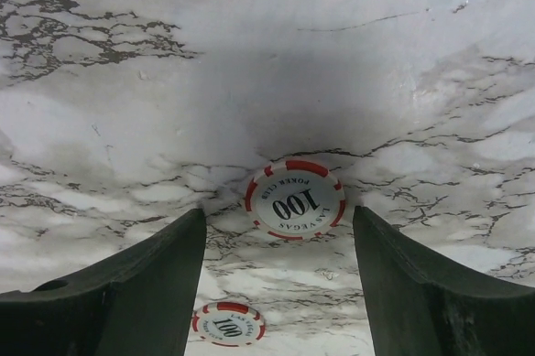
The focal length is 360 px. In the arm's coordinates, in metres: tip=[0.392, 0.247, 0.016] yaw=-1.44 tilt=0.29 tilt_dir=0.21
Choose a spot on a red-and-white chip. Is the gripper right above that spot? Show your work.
Red-and-white chip: pixel (295, 198)
Where the gripper would land: (280, 213)
Error right in the picture ≈ 0.006 m
Error up in the picture ≈ 0.008 m
Picture right, in the arm's axes = (cos(yaw), sin(yaw)) = (cos(-1.44), sin(-1.44)) = (0.130, -0.991)
Picture up, in the arm's axes = (-sin(yaw), cos(yaw)) = (0.991, 0.130)
Move = error right · picture right + error up · picture up = 0.006 · (0.130, -0.991) + 0.008 · (0.991, 0.130) = (0.009, -0.005) m
New position = tip + move = (0.392, 0.247) + (0.009, -0.005) = (0.401, 0.242) m
Length of the move = √(0.009² + (-0.005)²) = 0.010 m
Lined up (within 0.02 m)? 0.010 < 0.02, so yes
